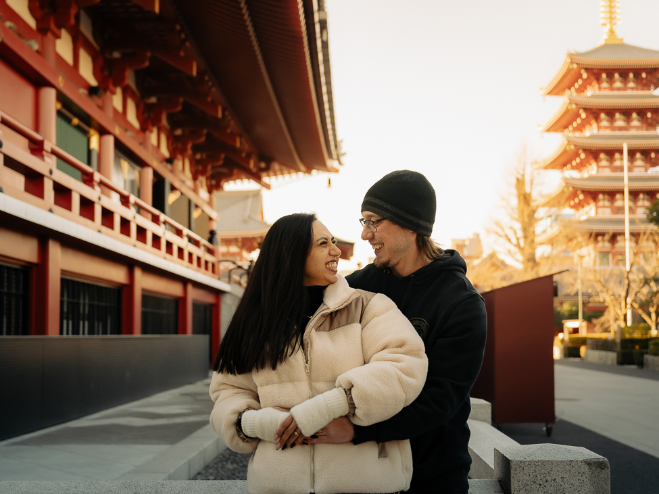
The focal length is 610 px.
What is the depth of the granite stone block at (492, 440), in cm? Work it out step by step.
Edges: (483, 421), (483, 479)
Actual size ≈ 31.2 cm
Size in pixels = 479 − 421 = 58 px
Distance = focal length × actual size / size in pixels = 610 × 31.2 / 58 = 328.1 cm
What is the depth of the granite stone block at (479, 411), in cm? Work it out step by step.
Edges: (470, 397), (490, 425)
Actual size ≈ 25.3 cm
Size in pixels = √((490 − 470)² + (425 − 397)²) = 34 px
Distance = focal length × actual size / size in pixels = 610 × 25.3 / 34 = 453.9 cm
